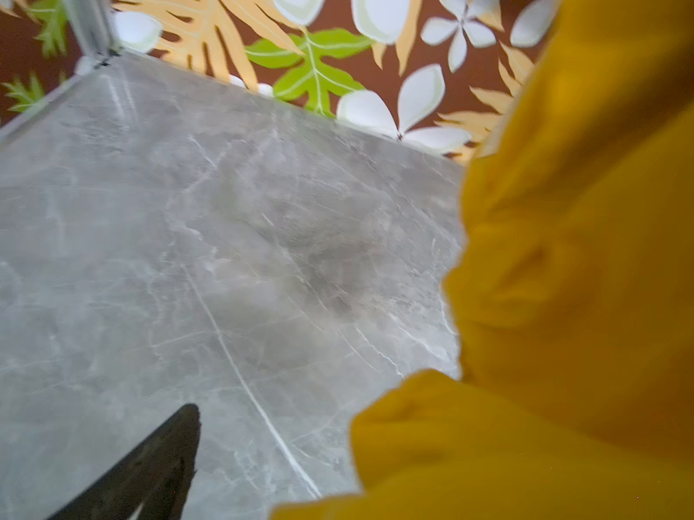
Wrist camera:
distance from camera to the point at (492,459):
3.6 in
lens-to-point at (177,73) distance:
16.3 in
depth at the point at (318,32):
16.0 in
closer one (the point at (492,448), the point at (109,444)):
the point at (492,448)
range to the point at (304,125):
17.0 in
the point at (449,226) z-depth:
15.9 in
dist the point at (318,32) to the point at (492,448):
18.9 in
distance from the point at (449,226) to the point at (177,73):
17.2 in
